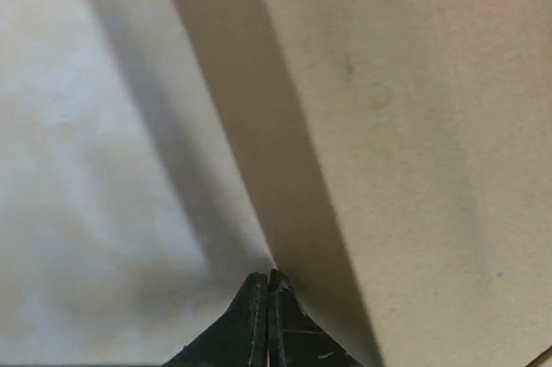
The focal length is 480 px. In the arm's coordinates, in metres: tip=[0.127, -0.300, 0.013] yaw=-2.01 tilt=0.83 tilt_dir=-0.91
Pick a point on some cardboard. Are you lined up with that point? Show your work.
Cardboard: pixel (408, 80)
Where the gripper would land if it went straight down: (268, 285)
Offset right in the picture ≈ 0.009 m
Offset up in the picture ≈ 0.056 m
Picture right, in the arm's axes = (cos(yaw), sin(yaw)) = (cos(-2.01), sin(-2.01)) = (-0.425, -0.905)
Picture up, in the arm's axes = (-sin(yaw), cos(yaw)) = (0.905, -0.425)
Move = offset right · picture right + offset up · picture up = 0.009 · (-0.425, -0.905) + 0.056 · (0.905, -0.425) = (0.047, -0.032) m
Target = tip + move = (0.127, -0.300) + (0.047, -0.032) = (0.174, -0.332) m
Length of the move = √(0.047² + (-0.032)²) = 0.057 m
Lined up (within 0.02 m)? 0.057 ≥ 0.02, so no
